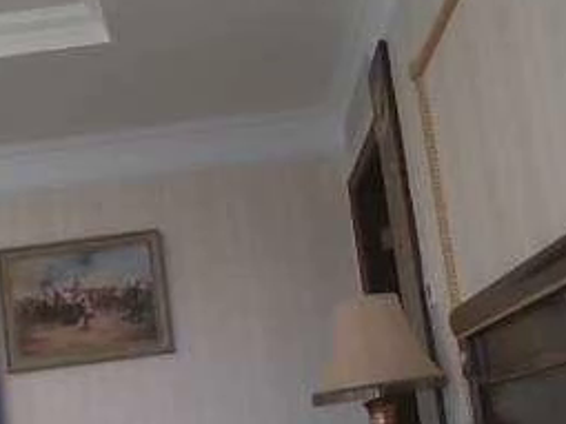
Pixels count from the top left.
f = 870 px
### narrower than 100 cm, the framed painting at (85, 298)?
Yep

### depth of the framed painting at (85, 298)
4.129 m

